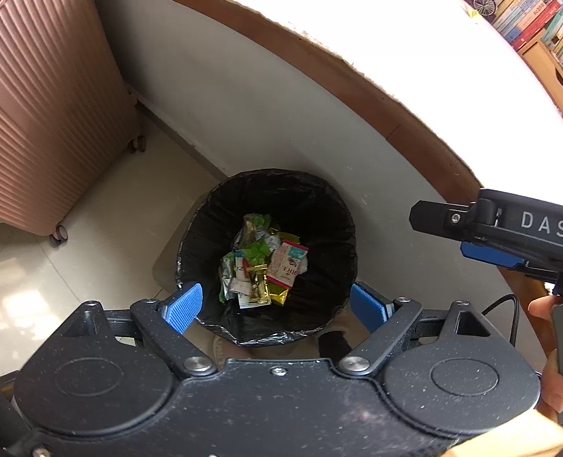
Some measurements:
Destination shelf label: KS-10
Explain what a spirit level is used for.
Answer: A spirit level is used to check whether a surface is perfectly horizontal or vertical.
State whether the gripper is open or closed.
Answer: The gripper is open.
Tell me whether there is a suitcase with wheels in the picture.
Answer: Yes, there is.
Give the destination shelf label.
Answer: KS-10
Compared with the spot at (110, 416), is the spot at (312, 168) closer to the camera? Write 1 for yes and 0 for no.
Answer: 0
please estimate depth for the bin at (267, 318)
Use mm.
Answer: 496
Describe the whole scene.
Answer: A black gripper with blue pads is held above a round bin with a black liner, which has colourful wrappers inside. The bin stands on a tiled floor beside a curved pale panel with a brown edge. A pinkish-brown ribbed suitcase is at the upper left, and some books are visible at the upper right.
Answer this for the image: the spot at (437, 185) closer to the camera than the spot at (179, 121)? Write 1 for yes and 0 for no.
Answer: 1
